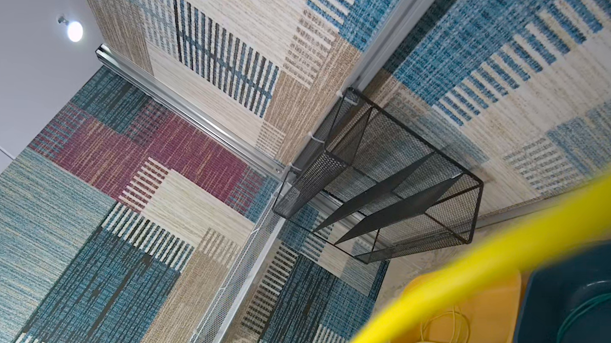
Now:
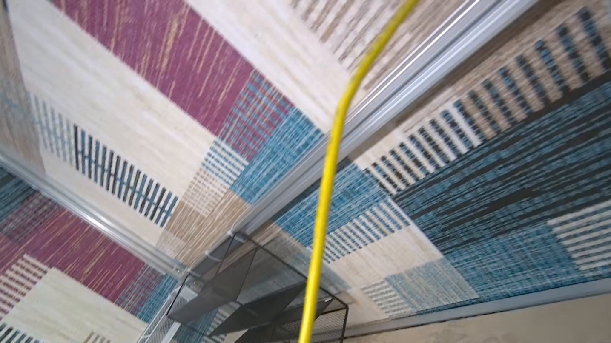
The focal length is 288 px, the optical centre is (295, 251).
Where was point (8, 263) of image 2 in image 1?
[138, 164]
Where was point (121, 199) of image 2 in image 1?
[222, 88]
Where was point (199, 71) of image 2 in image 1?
out of view
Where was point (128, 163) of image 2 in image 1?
[227, 32]
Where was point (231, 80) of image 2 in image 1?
out of view
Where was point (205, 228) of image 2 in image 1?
[307, 106]
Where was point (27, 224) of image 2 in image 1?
[147, 129]
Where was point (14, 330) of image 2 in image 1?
[151, 222]
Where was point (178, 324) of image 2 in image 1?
[282, 220]
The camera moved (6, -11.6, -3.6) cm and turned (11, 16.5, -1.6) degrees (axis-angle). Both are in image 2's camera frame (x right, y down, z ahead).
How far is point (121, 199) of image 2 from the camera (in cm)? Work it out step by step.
In image 1: (222, 88)
Lens distortion: small, but non-square pixels can throw off triangulation
Depth ≈ 68.5 cm
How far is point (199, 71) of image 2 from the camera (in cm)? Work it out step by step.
In image 1: out of view, so can't triangulate
Depth ≈ 37.8 cm
